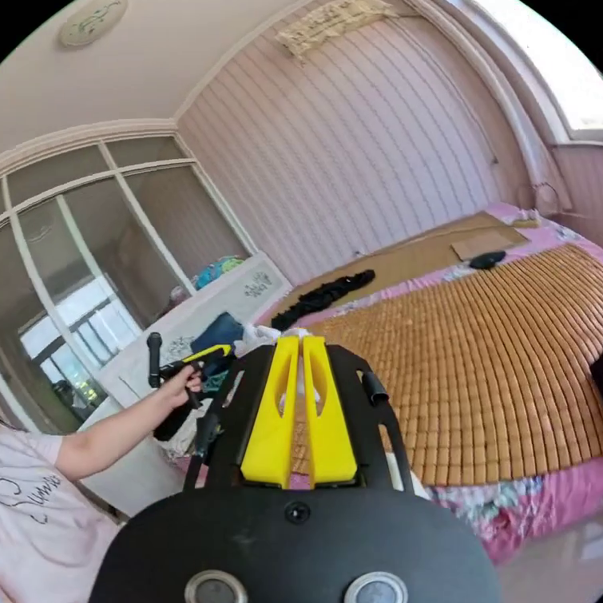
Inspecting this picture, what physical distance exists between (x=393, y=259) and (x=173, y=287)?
1.641 metres

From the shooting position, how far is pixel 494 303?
0.575 m

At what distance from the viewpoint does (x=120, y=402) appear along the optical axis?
90.1 centimetres

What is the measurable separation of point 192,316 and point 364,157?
1731mm

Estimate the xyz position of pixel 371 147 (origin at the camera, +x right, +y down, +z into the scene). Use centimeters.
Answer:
(52.5, -117.9, 146.0)

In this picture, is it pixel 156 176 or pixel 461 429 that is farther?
pixel 156 176

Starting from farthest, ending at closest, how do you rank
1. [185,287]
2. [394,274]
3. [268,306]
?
[268,306] > [185,287] > [394,274]

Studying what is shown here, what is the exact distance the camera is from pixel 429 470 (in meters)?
0.297

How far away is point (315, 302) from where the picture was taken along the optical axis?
4.654 feet

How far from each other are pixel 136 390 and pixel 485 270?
1831 mm

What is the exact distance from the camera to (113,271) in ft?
4.100

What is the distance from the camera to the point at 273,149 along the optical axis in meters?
1.775

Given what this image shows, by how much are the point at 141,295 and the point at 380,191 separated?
194.9 cm

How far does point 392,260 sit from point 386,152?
2.775 ft

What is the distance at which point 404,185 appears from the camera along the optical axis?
150.8 cm

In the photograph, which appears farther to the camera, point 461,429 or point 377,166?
point 377,166

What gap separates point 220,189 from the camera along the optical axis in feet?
7.077

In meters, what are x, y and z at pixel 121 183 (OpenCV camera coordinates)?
(-1.439, -1.037, 1.369)

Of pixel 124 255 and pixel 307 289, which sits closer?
pixel 124 255

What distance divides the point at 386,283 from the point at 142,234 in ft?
5.913

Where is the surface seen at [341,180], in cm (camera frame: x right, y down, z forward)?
(32.2, -98.7, 170.0)

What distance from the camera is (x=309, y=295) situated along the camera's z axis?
5.100 ft

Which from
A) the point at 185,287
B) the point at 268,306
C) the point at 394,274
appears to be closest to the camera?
the point at 394,274
